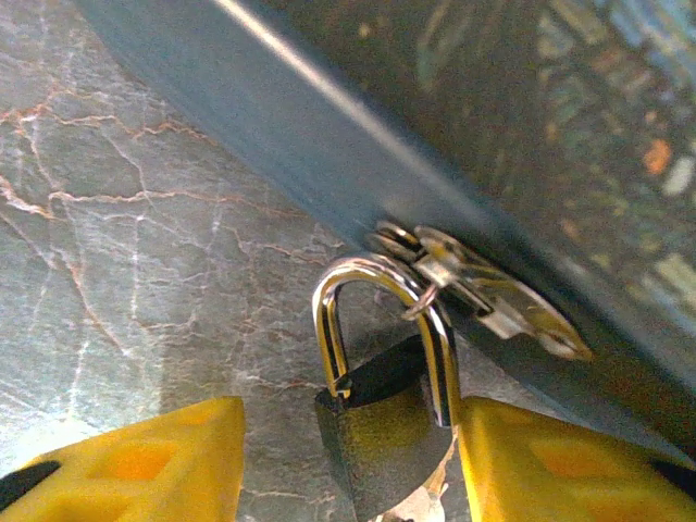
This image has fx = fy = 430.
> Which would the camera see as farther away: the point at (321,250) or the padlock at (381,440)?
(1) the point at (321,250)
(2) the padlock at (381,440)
(1)
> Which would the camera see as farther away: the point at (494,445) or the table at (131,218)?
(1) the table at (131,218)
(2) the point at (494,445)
(1)
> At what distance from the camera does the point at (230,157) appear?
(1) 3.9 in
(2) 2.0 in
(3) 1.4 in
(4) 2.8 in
(1)
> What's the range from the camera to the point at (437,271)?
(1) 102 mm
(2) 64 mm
(2)
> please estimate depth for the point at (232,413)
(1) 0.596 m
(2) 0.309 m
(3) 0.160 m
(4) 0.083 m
(4)
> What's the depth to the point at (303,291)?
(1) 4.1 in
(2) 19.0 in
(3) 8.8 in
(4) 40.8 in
(1)
